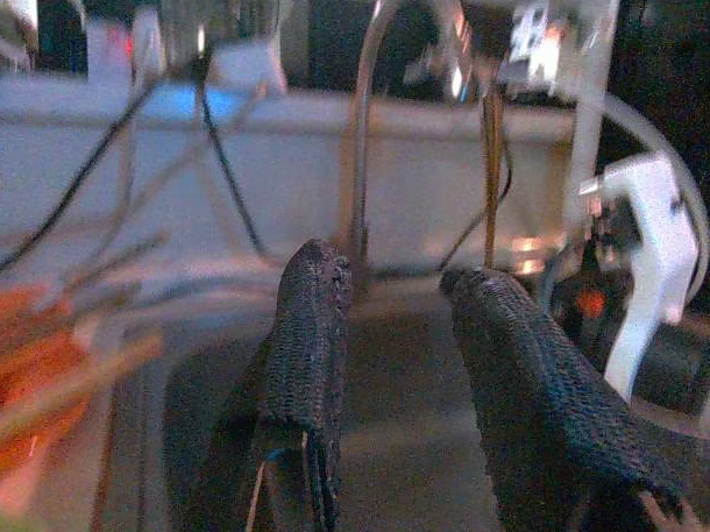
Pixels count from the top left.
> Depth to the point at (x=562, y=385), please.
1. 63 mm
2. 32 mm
1
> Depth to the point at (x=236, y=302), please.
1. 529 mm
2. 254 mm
1
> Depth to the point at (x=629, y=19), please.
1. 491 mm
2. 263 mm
1
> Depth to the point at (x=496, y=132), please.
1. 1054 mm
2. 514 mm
2
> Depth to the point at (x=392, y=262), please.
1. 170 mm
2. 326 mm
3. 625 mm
3
